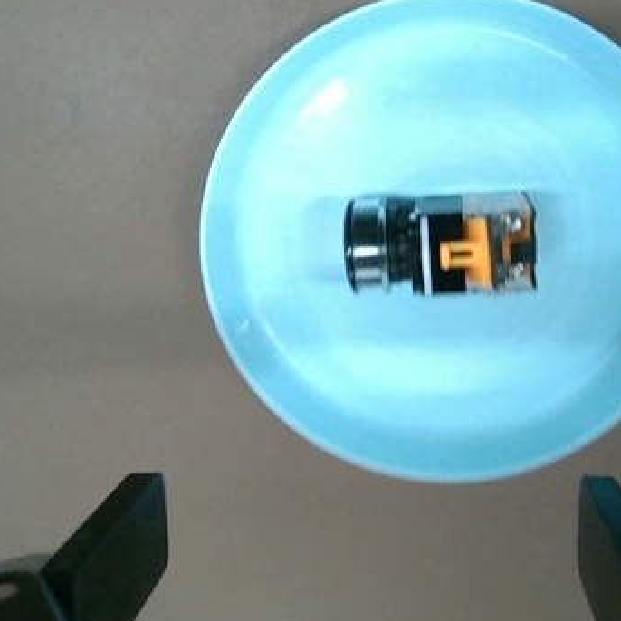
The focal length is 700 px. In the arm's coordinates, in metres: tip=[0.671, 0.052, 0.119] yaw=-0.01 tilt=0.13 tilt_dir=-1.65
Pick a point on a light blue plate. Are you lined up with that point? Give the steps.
Light blue plate: pixel (285, 348)
Where the gripper would land: (393, 339)
Error right in the image: about -0.043 m
Error up in the image: about -0.002 m
Image right, in the arm's axes = (cos(yaw), sin(yaw)) = (cos(-0.01), sin(-0.01)) = (1.000, -0.010)
Image up, in the arm's axes = (-sin(yaw), cos(yaw)) = (0.010, 1.000)
Move = error right * image right + error up * image up = -0.043 * (1.000, -0.010) + (-0.002) * (0.010, 1.000) = (-0.043, -0.002) m
Goal = tip + move = (0.671, 0.052) + (-0.043, -0.002) = (0.628, 0.050) m
Length of the move = sqrt((-0.043)^2 + (-0.002)^2) = 0.043 m
Lined up (within 0.02 m)? 0.043 >= 0.02, so no
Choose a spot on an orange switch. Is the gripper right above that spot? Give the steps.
Orange switch: pixel (439, 245)
Where the gripper would land: (393, 339)
Error right in the image: about 0.018 m
Error up in the image: about 0.045 m
Image right, in the arm's axes = (cos(yaw), sin(yaw)) = (cos(-0.01), sin(-0.01)) = (1.000, -0.010)
Image up, in the arm's axes = (-sin(yaw), cos(yaw)) = (0.010, 1.000)
Move = error right * image right + error up * image up = 0.018 * (1.000, -0.010) + 0.045 * (0.010, 1.000) = (0.018, 0.045) m
Goal = tip + move = (0.671, 0.052) + (0.018, 0.045) = (0.689, 0.097) m
Length of the move = sqrt(0.018^2 + 0.045^2) = 0.048 m
Lined up (within 0.02 m)? 0.048 >= 0.02, so no
